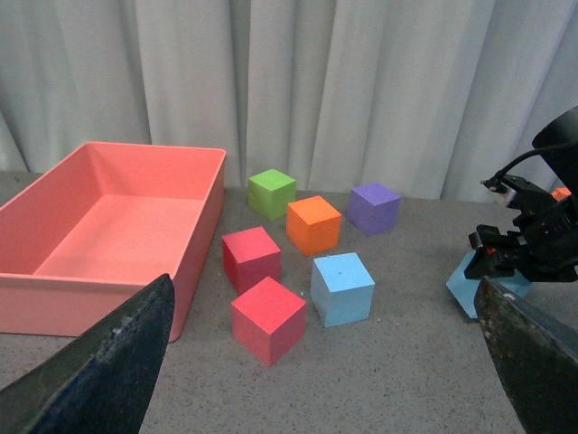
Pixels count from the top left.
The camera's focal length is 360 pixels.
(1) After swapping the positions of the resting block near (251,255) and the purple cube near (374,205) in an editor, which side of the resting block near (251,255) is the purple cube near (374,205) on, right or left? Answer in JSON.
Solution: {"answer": "left"}
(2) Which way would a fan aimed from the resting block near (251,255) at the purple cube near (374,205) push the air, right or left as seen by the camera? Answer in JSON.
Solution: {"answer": "right"}
